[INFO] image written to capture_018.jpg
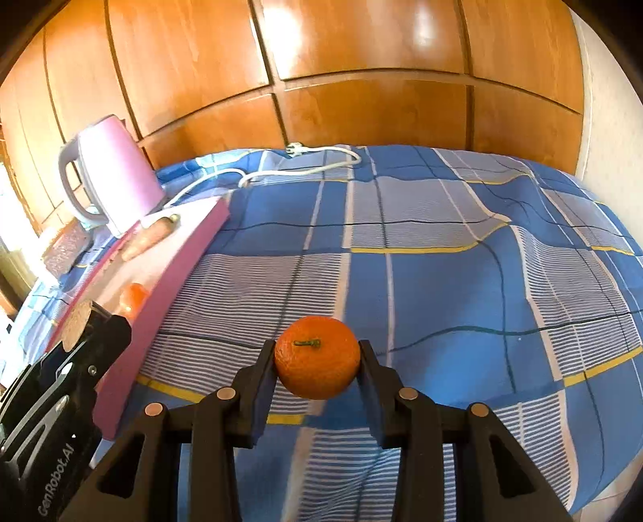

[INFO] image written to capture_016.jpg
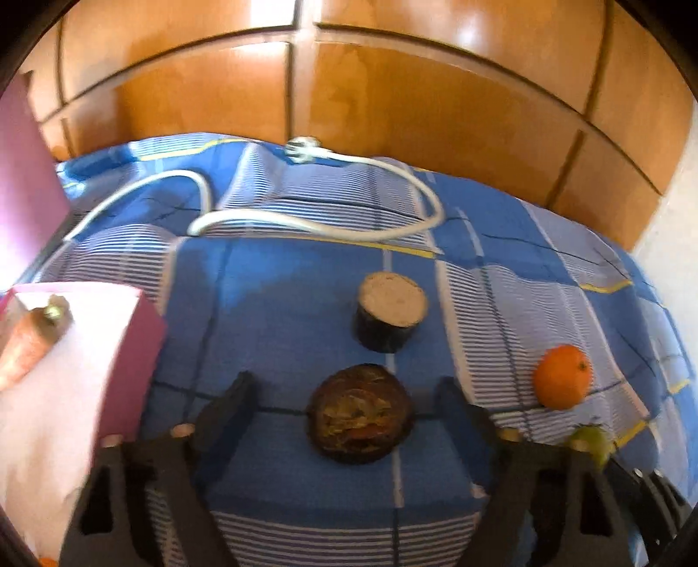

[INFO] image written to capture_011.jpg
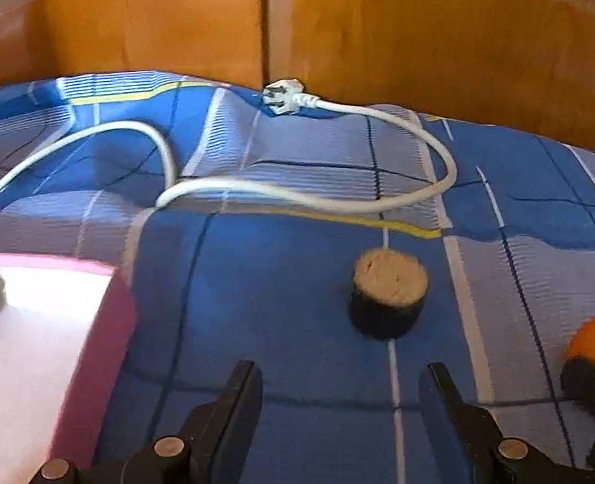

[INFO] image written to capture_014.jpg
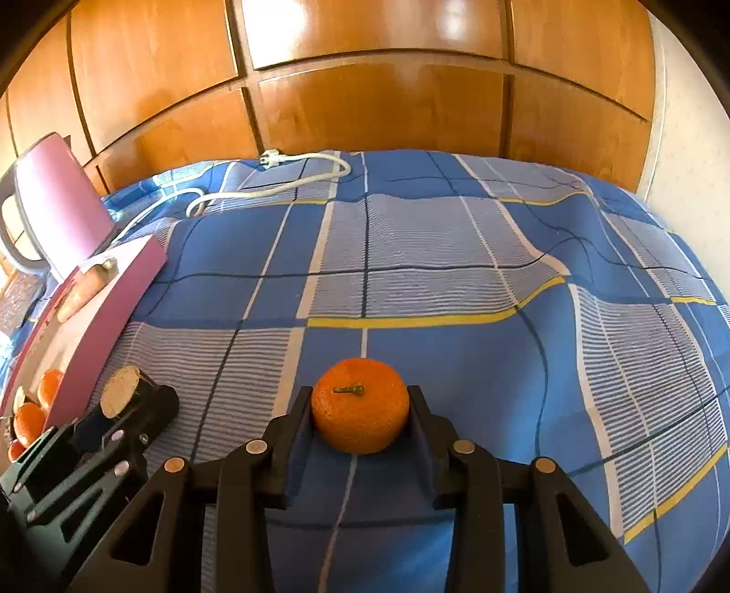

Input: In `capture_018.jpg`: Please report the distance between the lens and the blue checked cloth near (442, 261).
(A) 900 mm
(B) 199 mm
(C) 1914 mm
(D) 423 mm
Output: (B) 199 mm
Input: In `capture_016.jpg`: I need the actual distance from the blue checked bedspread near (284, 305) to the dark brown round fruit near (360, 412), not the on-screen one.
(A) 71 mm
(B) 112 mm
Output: (A) 71 mm
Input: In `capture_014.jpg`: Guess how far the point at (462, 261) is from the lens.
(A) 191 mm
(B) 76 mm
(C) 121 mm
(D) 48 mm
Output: (A) 191 mm
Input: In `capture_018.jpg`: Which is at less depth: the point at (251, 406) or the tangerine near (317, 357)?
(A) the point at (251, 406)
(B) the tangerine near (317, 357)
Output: (A) the point at (251, 406)
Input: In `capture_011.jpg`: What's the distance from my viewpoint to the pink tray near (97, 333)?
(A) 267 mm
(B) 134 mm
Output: (B) 134 mm
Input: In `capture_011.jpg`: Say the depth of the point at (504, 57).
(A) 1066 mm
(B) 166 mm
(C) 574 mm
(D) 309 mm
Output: (D) 309 mm
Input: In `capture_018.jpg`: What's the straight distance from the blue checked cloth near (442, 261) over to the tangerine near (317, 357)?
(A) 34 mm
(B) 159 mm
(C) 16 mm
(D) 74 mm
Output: (B) 159 mm
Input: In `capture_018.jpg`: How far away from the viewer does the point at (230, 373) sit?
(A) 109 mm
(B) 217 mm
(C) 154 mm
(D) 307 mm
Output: (C) 154 mm
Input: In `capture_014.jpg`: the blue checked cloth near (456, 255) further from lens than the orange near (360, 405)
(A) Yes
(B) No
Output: (A) Yes
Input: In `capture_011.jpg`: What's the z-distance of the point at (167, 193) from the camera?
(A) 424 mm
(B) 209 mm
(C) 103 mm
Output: (B) 209 mm
